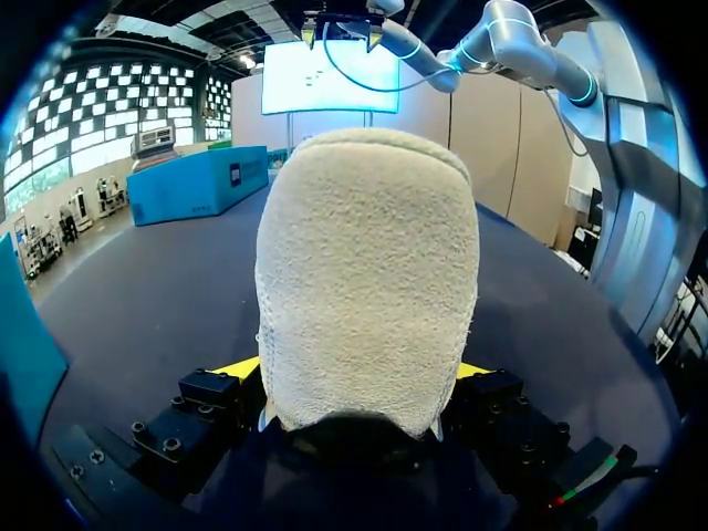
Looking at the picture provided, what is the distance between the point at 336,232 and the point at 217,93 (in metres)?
6.976

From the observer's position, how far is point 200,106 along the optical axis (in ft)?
13.071

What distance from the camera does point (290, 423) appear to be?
6.0 centimetres

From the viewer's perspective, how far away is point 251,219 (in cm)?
39.2

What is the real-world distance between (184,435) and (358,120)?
2.155 meters

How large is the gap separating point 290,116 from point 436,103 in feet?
4.346

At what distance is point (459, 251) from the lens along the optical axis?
0.053 metres

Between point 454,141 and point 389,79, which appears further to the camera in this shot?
point 454,141

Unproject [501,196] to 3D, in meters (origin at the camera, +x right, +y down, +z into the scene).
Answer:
(1.589, -0.794, 2.030)

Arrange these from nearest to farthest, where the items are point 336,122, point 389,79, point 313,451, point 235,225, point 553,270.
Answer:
1. point 313,451
2. point 553,270
3. point 235,225
4. point 389,79
5. point 336,122

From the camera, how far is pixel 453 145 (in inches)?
72.66

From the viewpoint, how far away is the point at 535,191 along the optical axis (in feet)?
6.281

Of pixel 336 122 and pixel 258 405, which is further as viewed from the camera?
pixel 336 122

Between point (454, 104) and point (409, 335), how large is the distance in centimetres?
240.5

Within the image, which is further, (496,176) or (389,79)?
(496,176)

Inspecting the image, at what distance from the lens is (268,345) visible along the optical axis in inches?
2.42

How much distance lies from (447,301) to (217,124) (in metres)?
6.609

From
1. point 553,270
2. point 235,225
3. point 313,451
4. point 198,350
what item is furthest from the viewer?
point 235,225

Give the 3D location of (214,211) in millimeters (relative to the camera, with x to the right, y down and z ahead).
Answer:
(-288, -123, 416)

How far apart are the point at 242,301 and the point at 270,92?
1.868 metres

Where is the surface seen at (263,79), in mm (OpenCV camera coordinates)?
(-677, -1471, 1244)

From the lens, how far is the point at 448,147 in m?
1.863

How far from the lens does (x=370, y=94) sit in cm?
140.6
